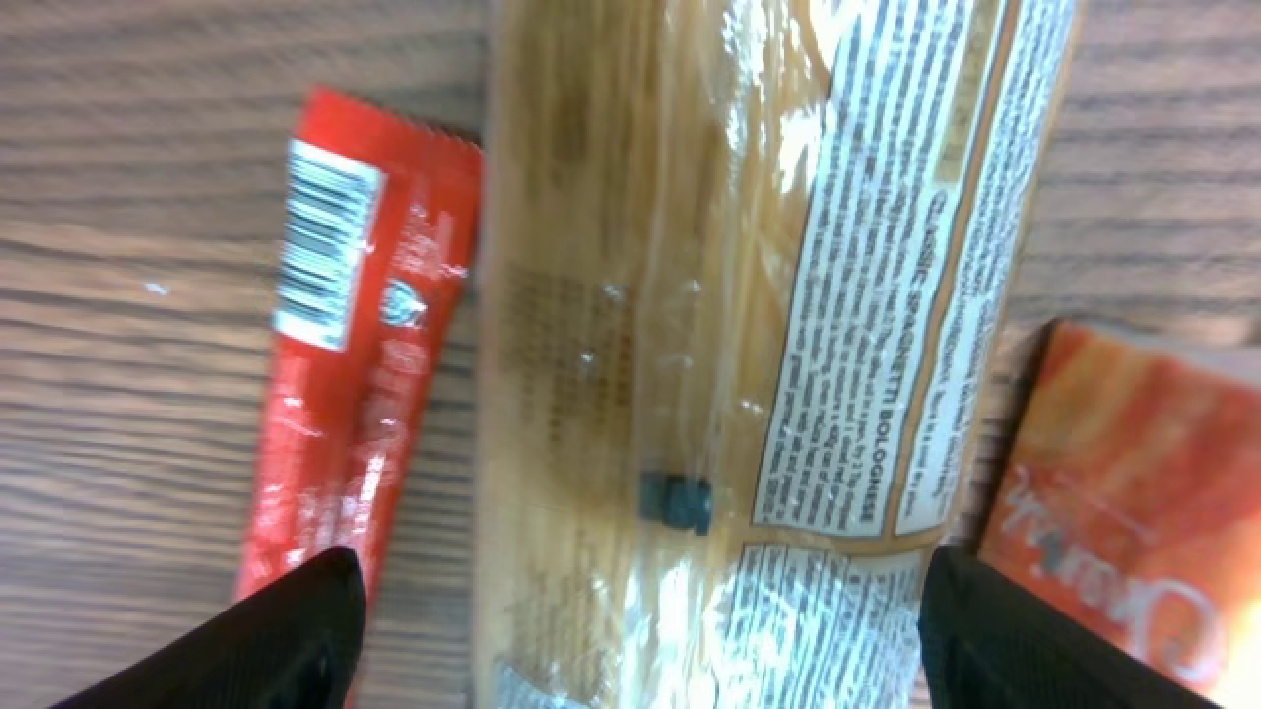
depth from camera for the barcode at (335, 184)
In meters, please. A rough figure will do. 0.11 m.
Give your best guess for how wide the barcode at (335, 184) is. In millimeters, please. Something like 13 mm.
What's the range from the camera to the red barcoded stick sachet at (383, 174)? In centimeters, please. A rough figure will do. It's roughly 11 cm from the lens.
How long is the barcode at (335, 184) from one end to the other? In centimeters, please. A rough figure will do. It comes to about 3 cm.
